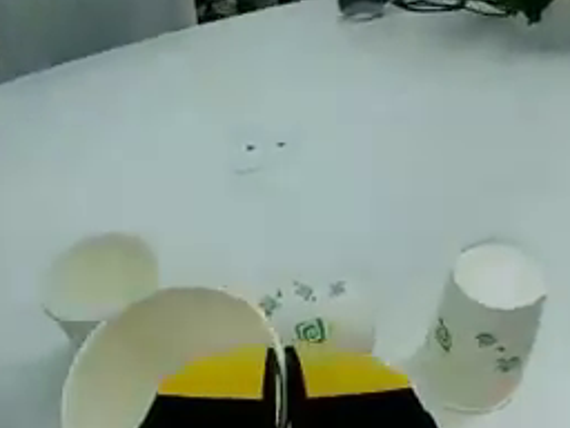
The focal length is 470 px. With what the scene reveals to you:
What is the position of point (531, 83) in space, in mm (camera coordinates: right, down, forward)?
(353, -171, 586)

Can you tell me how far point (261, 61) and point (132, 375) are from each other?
0.689 m

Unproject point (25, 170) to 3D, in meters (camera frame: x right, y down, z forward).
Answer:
(-0.327, -0.043, 0.531)

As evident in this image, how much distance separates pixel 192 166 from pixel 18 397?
305 mm

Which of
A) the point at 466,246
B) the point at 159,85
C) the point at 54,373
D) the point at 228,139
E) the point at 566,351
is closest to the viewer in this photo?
the point at 566,351

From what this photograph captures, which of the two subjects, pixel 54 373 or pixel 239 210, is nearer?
pixel 54 373

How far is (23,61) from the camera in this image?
0.849 meters

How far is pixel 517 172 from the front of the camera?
42.7 centimetres

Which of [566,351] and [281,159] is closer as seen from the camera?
[566,351]

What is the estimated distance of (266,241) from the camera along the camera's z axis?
393 mm

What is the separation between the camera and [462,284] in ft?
0.723

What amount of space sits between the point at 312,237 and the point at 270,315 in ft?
0.498

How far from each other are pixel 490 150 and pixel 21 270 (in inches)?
18.88

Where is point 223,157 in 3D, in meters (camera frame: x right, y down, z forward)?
(-0.067, -0.062, 0.512)

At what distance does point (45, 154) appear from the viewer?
559 mm

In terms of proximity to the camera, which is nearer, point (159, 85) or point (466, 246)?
point (466, 246)

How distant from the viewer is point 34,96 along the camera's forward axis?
74.2 centimetres

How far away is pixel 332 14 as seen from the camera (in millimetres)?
967

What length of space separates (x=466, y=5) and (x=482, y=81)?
45.1 cm

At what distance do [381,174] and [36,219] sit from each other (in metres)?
0.355

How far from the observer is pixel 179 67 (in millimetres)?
773

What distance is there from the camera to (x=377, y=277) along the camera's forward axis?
348mm

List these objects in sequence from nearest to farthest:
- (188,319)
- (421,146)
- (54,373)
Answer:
1. (188,319)
2. (54,373)
3. (421,146)
